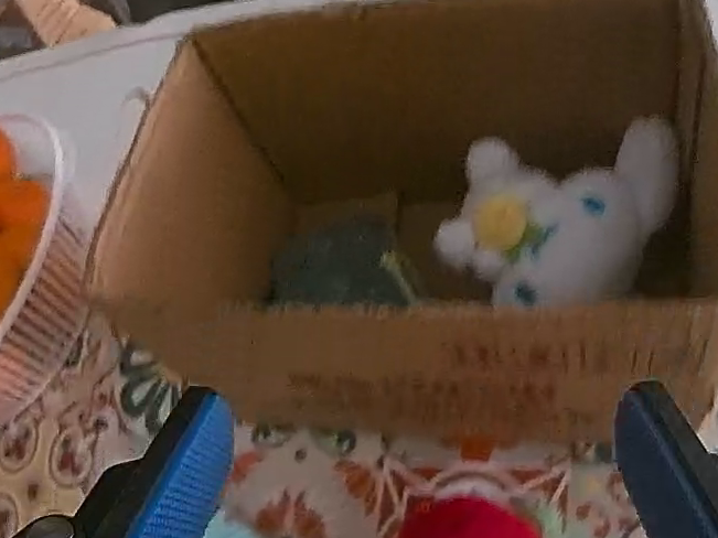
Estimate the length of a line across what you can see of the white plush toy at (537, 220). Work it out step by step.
Real span: about 10.9 cm
Opposite edges: (436, 233), (673, 203)
Apparent span = sqrt((673 - 436)^2 + (233 - 203)^2) = 239 px
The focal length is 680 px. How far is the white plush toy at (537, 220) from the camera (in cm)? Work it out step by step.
Depth = focal length * real span / apparent span = 680 * 10.9 / 239 = 31.0 cm
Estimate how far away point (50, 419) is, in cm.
38.3
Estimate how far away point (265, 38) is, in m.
0.299
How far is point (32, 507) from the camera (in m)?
0.349
